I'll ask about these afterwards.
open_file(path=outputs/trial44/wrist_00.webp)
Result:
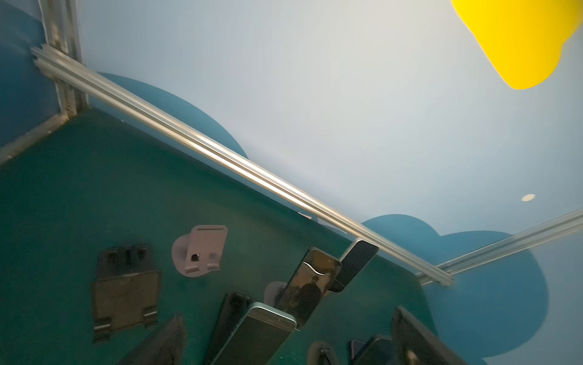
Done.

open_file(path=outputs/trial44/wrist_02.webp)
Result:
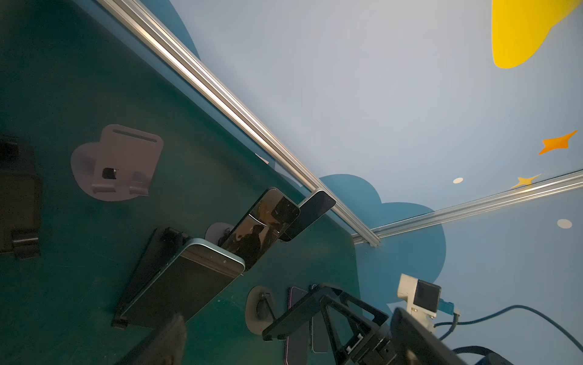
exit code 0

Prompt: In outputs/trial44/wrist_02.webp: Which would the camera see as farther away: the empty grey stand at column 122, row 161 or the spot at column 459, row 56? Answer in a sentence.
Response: Out of the empty grey stand at column 122, row 161 and the spot at column 459, row 56, the one further from the camera is the spot at column 459, row 56.

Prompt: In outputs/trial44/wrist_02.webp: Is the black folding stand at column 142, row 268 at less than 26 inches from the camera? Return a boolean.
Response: true

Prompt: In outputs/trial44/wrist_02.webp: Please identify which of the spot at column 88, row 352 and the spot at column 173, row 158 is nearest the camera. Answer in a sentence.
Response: Of the spot at column 88, row 352 and the spot at column 173, row 158, nearest the camera position is the spot at column 88, row 352.

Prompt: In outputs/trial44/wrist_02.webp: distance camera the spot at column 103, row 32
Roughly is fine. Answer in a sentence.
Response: The estimated depth of the spot at column 103, row 32 from the camera is 13 inches.

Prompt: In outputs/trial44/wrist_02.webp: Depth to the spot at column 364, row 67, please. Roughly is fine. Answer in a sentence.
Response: The range from the camera to the spot at column 364, row 67 is 15 inches.

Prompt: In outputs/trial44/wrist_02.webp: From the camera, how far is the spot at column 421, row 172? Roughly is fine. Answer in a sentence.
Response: The scene depth at the spot at column 421, row 172 is 23 inches.

